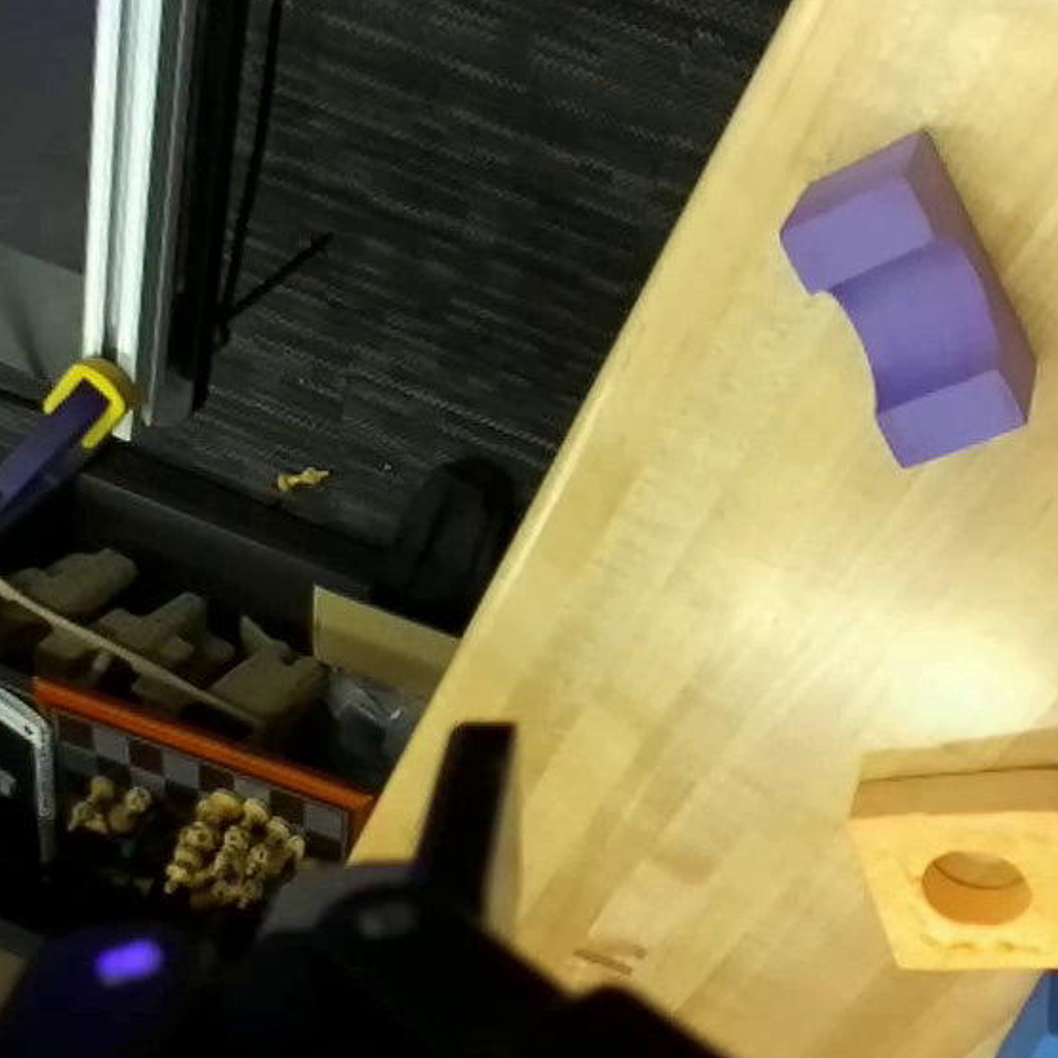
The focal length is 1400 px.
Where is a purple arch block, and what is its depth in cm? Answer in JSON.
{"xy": [881, 241], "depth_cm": 35.4}
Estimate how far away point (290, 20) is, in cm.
144.7
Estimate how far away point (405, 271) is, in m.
1.569
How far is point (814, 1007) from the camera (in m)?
0.604
